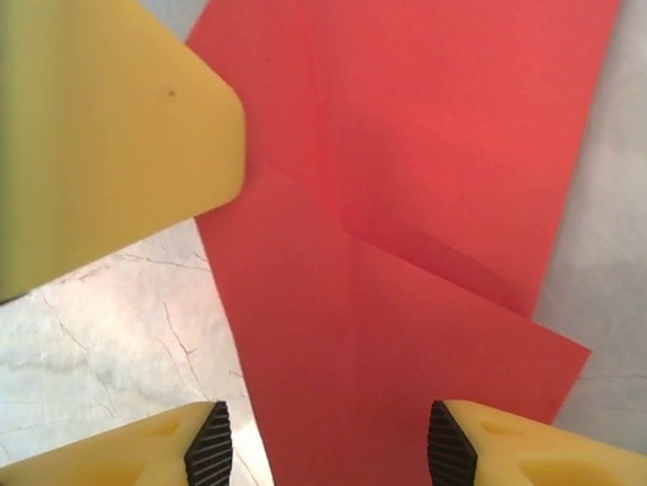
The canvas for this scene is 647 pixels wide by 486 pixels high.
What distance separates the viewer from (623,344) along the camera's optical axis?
0.10 metres

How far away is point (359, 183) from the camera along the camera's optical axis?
0.12m

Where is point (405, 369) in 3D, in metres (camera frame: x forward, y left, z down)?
(0.113, -0.018, 0.028)

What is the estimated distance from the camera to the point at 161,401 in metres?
0.14

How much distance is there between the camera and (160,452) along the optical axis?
0.07m

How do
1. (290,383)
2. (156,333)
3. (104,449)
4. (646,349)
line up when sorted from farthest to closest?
(156,333) → (290,383) → (646,349) → (104,449)

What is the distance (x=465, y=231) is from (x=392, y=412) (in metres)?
0.04

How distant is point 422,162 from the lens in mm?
116

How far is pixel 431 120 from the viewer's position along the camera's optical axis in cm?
11.5

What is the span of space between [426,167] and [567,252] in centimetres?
3.4

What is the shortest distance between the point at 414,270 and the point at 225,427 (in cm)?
5.1

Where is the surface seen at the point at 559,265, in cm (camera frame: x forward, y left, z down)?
(10.4, -4.8, 0.4)

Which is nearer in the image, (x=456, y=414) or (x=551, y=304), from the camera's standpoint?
(x=456, y=414)

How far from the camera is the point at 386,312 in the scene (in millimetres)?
116

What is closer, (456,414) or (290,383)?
(456,414)

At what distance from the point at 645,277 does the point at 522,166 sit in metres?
0.03

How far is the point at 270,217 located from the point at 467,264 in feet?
0.16

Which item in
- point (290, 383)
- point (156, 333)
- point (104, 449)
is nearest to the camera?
point (104, 449)

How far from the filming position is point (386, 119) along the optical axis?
0.391 feet

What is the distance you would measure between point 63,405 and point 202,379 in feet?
0.18

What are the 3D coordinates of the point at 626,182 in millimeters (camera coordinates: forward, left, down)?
(101, -59, -12)

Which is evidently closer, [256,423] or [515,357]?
[515,357]

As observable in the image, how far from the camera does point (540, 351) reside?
0.10 meters
